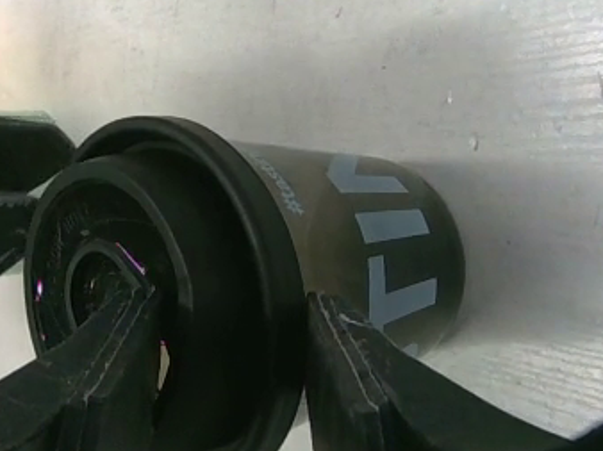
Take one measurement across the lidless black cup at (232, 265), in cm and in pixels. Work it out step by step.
Actual size ≈ 6.7 cm
Endpoints: (125, 120), (304, 362)
Size in pixels = √((304 − 125)² + (362 − 120)²) = 301 px
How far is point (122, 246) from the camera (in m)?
0.153
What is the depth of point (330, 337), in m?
0.112
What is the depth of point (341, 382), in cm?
9.9
